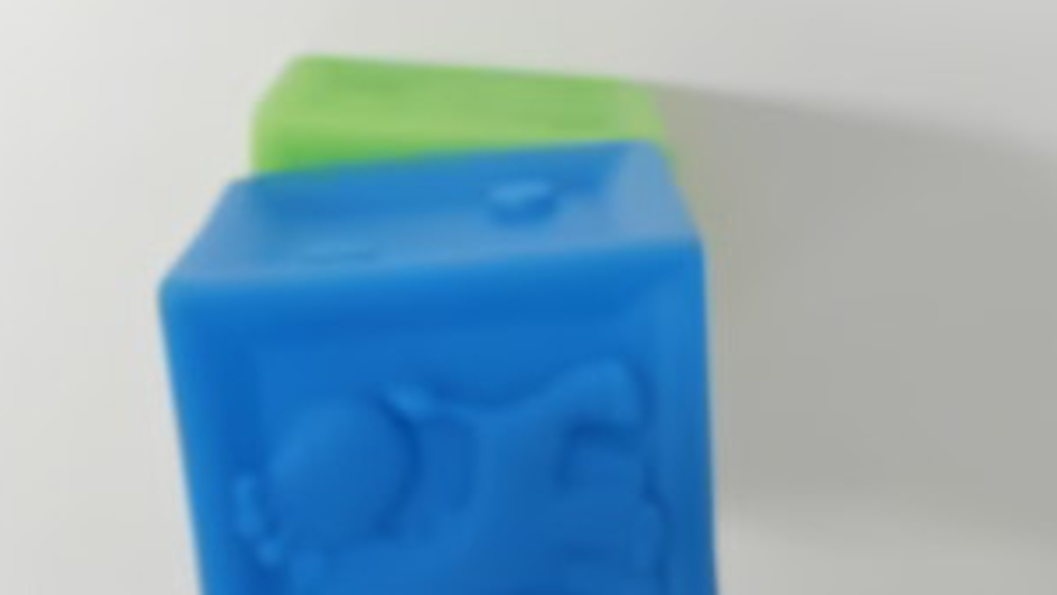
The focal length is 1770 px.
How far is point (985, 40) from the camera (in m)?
0.265
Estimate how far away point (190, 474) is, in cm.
17.8
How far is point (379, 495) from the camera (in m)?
0.180
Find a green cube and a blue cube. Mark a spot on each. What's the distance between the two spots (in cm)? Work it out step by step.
Green cube: at (330, 110), depth ~ 22.8 cm
Blue cube: at (439, 362), depth ~ 17.7 cm
Gap across the image ~ 3.6 cm
Depth gap = 22.8 - 17.7 = 5.1 cm
Distance = sqrt(gap across the image**2 + depth gap**2) = sqrt(3.6**2 + 5.1**2) = 6.2 cm
